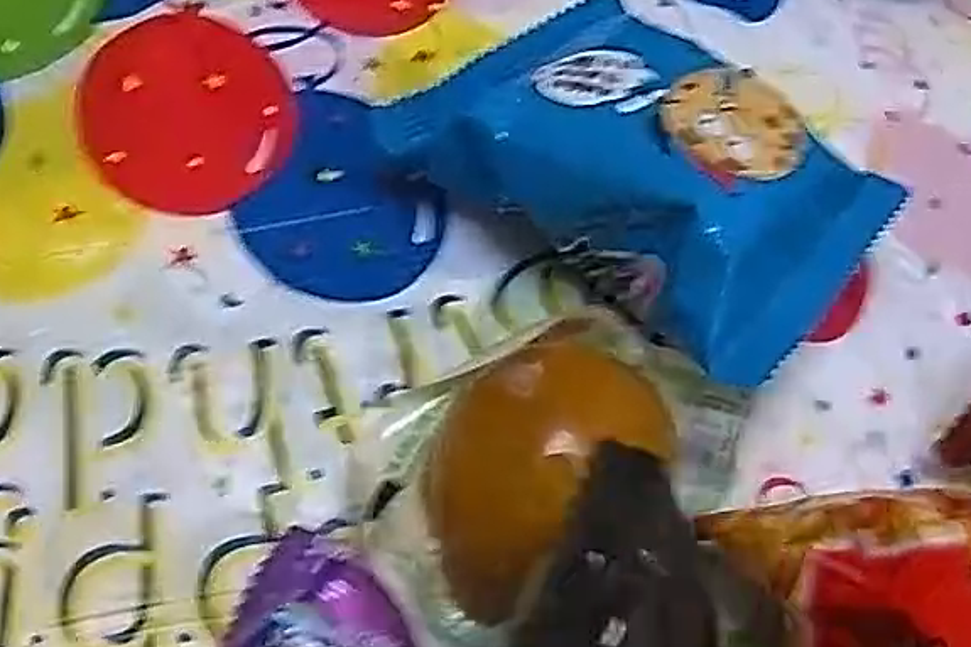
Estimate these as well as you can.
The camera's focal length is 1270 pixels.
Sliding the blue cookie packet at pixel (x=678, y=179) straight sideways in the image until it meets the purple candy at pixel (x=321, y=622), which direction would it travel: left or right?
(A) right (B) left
(B) left
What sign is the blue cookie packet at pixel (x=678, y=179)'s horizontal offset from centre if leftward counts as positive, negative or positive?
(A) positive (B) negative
(B) negative
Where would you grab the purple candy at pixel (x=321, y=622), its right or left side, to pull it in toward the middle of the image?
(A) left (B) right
(B) right
